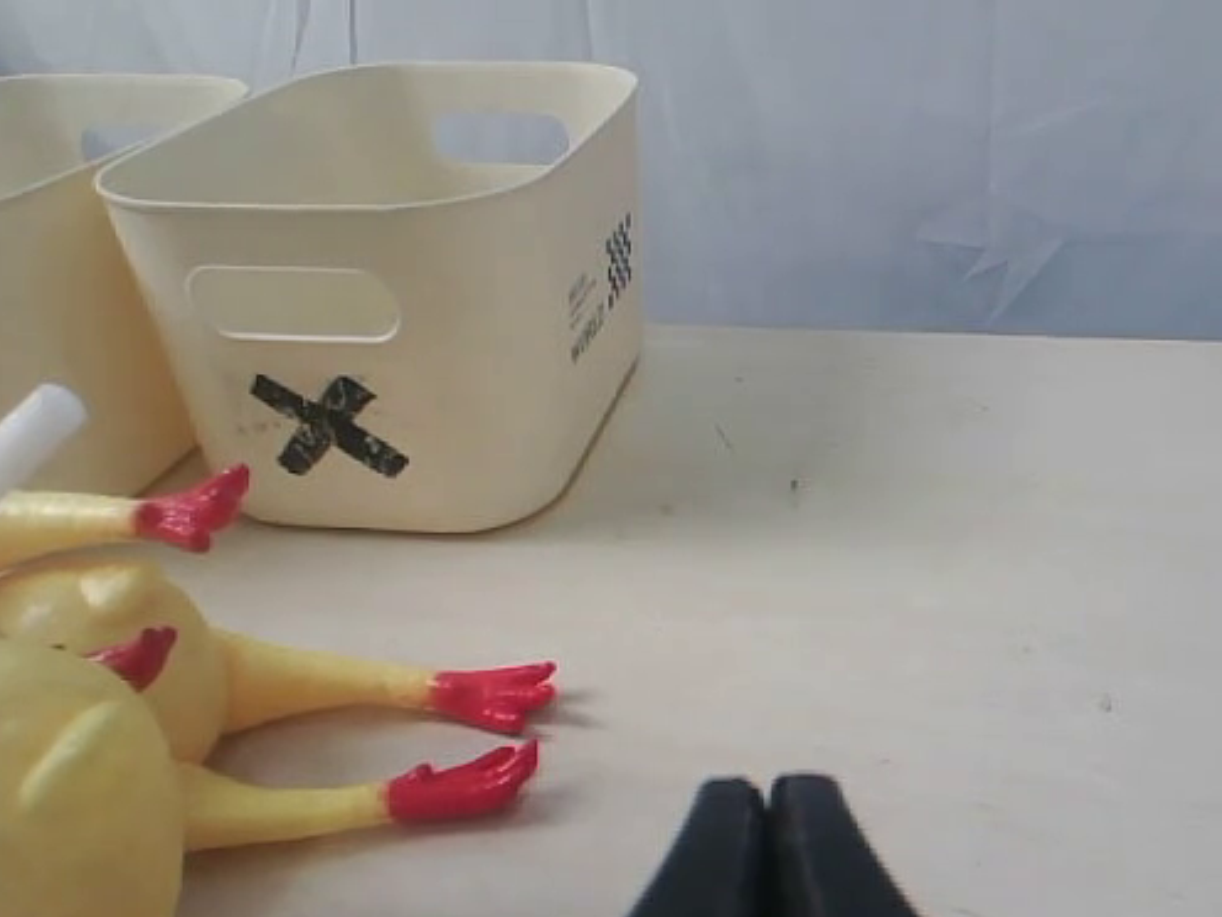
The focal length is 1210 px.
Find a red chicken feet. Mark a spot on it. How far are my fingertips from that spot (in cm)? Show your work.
Where the fingertips would meet: pixel (761, 865), depth: about 12.0 cm
Red chicken feet: pixel (183, 518), depth: about 33.0 cm
Forward = object depth - fingertip depth = 33.0 - 12.0 = 21.0 cm
Right of the fingertips: about -15.7 cm
Down from the fingertips: about -3.8 cm
Straight-line distance = sqrt(forward^2 + right^2 + down^2) = sqrt(21.0^2 + (-15.7)^2 + (-3.8)^2) = 26.5 cm
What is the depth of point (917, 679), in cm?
42.6
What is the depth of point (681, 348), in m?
0.671
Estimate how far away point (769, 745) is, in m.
0.399
